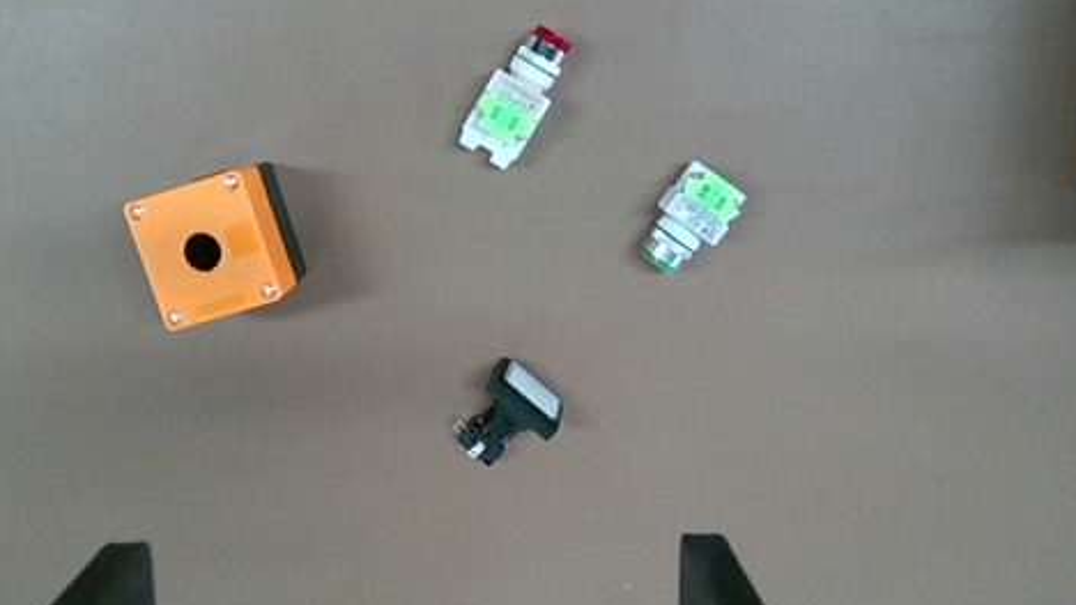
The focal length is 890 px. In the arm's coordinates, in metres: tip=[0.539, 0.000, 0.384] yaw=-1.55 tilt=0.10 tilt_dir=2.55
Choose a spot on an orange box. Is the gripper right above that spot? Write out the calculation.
Orange box: at (212, 235)
Where the gripper would land: (497, 215)
Error right in the picture: about -0.156 m
Error up in the picture: about 0.000 m
Picture right, in the arm's axes = (cos(yaw), sin(yaw)) = (cos(-1.55), sin(-1.55)) = (0.021, -1.000)
Picture up, in the arm's axes = (-sin(yaw), cos(yaw)) = (1.000, 0.021)
Move = error right * picture right + error up * picture up = -0.156 * (0.021, -1.000) + 0.000 * (1.000, 0.021) = (-0.003, 0.156) m
Goal = tip + move = (0.539, 0.000) + (-0.003, 0.156) = (0.536, 0.156) m
Length of the move = sqrt((-0.003)^2 + 0.156^2) = 0.156 m
Lined up (within 0.02 m)? 0.156 >= 0.02, so no
